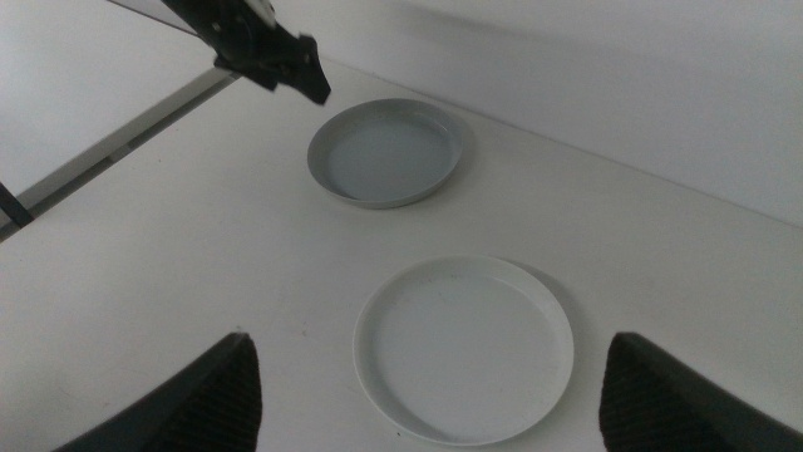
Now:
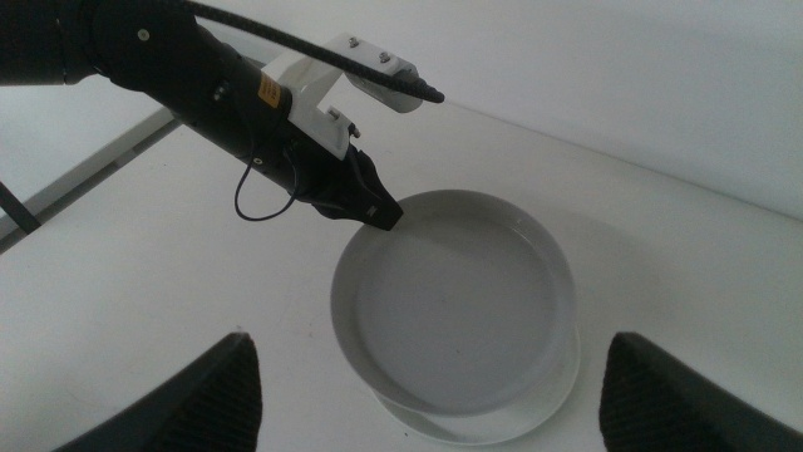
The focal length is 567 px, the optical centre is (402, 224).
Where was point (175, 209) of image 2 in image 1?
[169, 205]
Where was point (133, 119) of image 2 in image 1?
[129, 114]
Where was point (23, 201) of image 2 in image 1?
[16, 194]
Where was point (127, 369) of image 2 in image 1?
[119, 365]
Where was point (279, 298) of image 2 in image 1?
[273, 296]
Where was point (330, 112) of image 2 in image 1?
moved
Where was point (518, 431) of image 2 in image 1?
[510, 432]
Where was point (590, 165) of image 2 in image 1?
[585, 168]
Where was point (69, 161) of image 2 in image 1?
[64, 155]
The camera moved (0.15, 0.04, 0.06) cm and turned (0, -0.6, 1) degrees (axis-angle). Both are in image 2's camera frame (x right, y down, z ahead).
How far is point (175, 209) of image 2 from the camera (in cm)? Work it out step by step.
Same point in image 1: (169, 205)
Lens distortion: small
Without the rotation = (169, 205) rotated by (0, 0.6, -1) degrees = (176, 209)
Disparity in x = 176 - 175 = 1 px, too small to triangulate
Depth ≈ 66.4 cm
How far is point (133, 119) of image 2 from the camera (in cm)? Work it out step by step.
Same point in image 1: (129, 114)
Lens distortion: small
Without the rotation = (129, 114) rotated by (0, 0.6, -1) degrees = (134, 119)
Disparity in x = 134 - 133 = 1 px, too small to triangulate
Depth ≈ 79.0 cm
